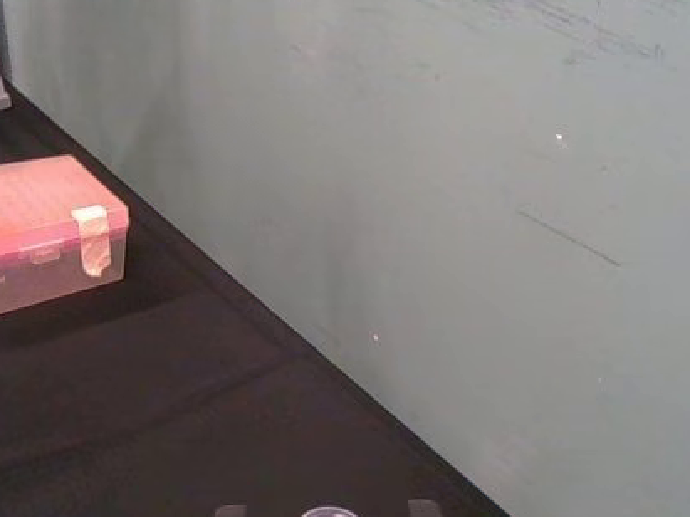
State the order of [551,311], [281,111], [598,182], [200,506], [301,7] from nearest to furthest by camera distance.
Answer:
[200,506] → [598,182] → [551,311] → [301,7] → [281,111]

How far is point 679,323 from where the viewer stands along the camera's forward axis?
23.99 inches

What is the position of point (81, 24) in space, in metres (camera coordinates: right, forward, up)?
(-0.481, 1.196, 0.427)

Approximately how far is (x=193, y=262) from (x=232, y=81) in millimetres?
544

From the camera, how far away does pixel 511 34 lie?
0.647 meters

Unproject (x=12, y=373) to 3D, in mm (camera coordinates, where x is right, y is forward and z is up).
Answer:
(-180, 342, -62)

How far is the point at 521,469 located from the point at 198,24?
0.741 m

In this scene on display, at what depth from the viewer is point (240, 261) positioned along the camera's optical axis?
105.5 centimetres

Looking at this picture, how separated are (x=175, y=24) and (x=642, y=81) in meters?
0.684

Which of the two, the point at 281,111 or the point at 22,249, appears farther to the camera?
the point at 281,111

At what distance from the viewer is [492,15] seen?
0.653 metres

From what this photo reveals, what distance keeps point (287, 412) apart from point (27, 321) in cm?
16.3

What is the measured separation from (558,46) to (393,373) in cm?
45.4

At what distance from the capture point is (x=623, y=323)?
2.118 ft

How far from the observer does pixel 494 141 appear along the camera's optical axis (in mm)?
689

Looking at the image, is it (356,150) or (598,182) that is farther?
(356,150)

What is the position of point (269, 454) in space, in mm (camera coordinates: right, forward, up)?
(-39, 337, -102)

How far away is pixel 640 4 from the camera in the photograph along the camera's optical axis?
1.850 feet

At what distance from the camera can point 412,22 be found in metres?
0.717

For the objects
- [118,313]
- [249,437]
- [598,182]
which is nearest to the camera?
[249,437]

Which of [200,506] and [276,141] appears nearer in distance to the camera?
[200,506]

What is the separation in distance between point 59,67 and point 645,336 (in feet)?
3.866

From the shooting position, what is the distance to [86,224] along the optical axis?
0.383 metres
